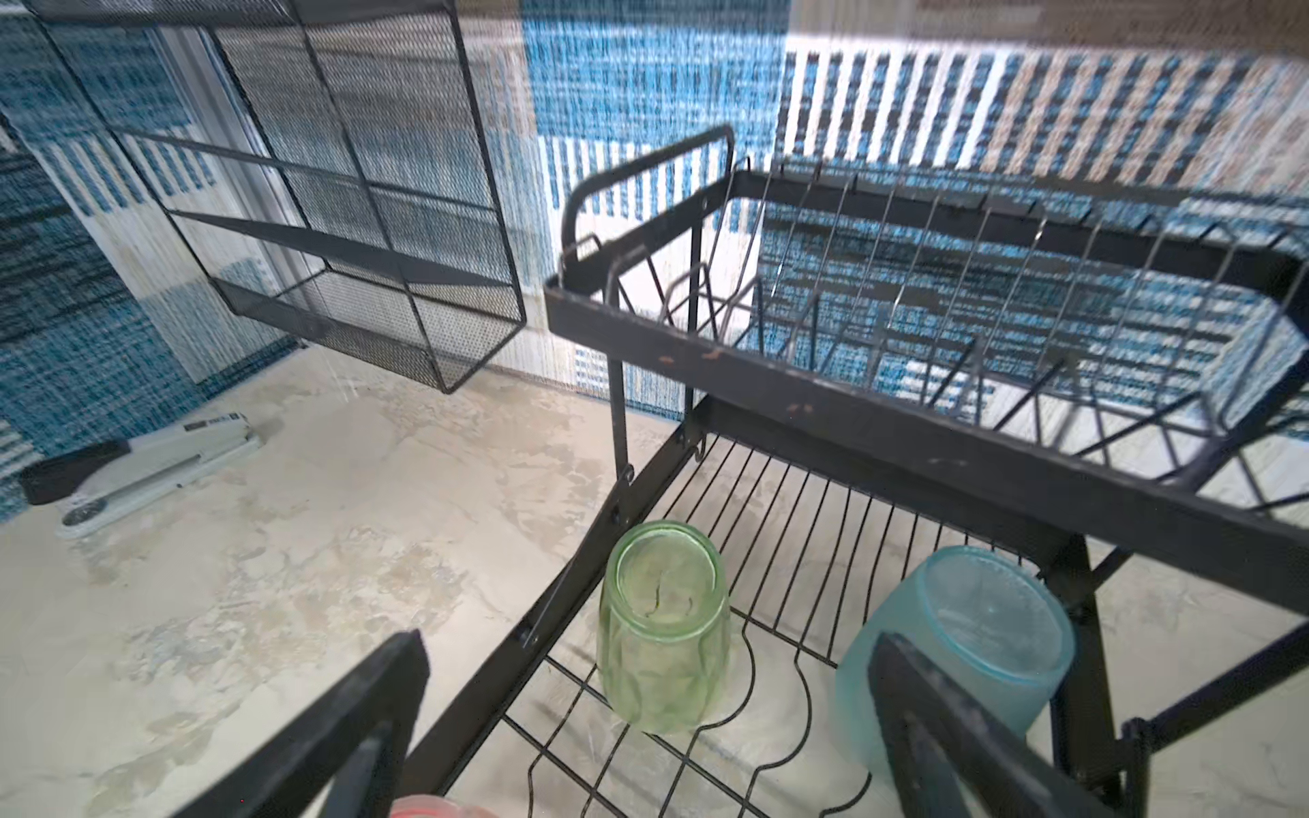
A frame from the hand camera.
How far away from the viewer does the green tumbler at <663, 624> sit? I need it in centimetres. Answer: It's roughly 22.7 cm from the lens.
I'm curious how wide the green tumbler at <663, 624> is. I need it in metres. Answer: About 0.069 m across.
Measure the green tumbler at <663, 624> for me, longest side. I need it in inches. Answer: It's about 4.6 in long.
